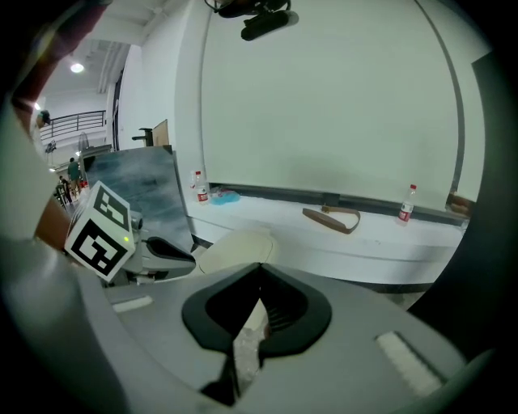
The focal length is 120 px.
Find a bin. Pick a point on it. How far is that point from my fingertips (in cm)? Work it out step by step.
Where the fingertips would meet: at (253, 261), depth: about 10.7 cm
Bin: at (235, 247), depth: about 39.0 cm
Forward = object depth - fingertip depth = 39.0 - 10.7 = 28.3 cm
Right of the fingertips: about -8.0 cm
Down from the fingertips: about 9.0 cm
Straight-line distance = sqrt(forward^2 + right^2 + down^2) = sqrt(28.3^2 + (-8.0)^2 + 9.0^2) = 30.8 cm
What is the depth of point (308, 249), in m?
0.541
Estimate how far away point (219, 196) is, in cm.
86.2
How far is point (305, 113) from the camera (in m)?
0.510
